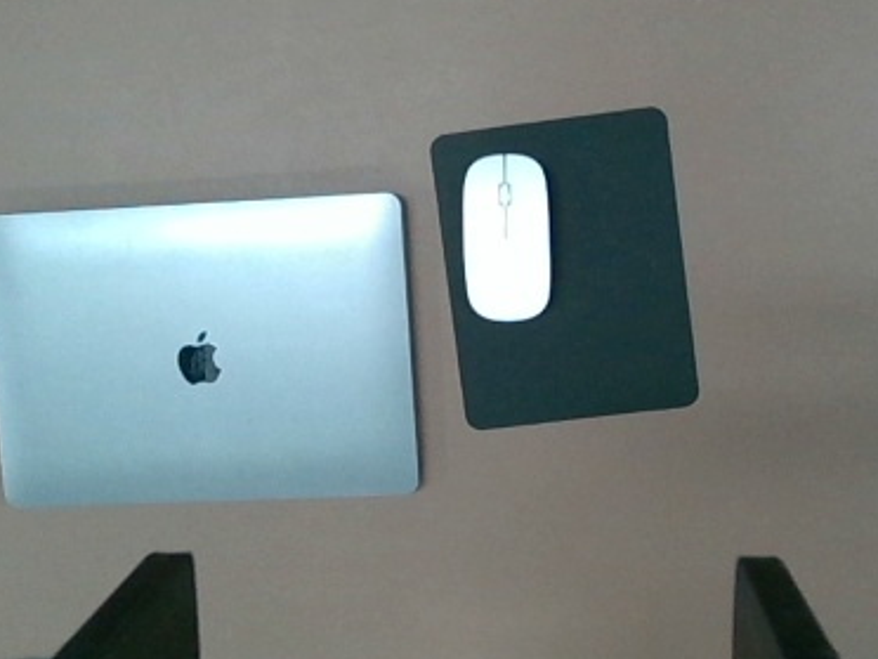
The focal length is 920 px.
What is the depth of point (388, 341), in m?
0.639
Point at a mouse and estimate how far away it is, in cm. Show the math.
Position in the image: (506, 199)
Edge pixels: (507, 154), (507, 322)
Apparent span = 322 - 154 = 168 px
Real span ≈ 11.5 cm
Depth = focal length × real span / apparent span = 920 × 11.5 / 168 = 63.0 cm
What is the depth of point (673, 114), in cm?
62.8
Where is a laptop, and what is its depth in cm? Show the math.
Position in the image: (192, 353)
Edge pixels: (190, 206), (207, 498)
Apparent span = √((207 - 190)² + (498 - 206)²) = 292 px
Real span ≈ 20.9 cm
Depth = focal length × real span / apparent span = 920 × 20.9 / 292 = 65.8 cm
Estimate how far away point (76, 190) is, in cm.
64.9
